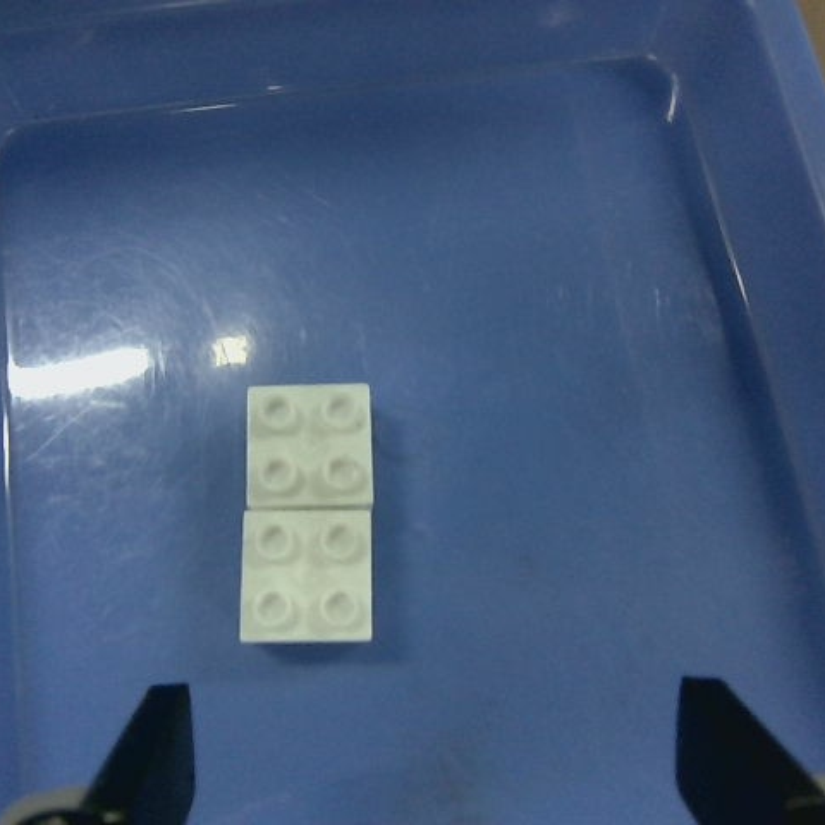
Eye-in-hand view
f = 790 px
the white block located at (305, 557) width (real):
0.03 m
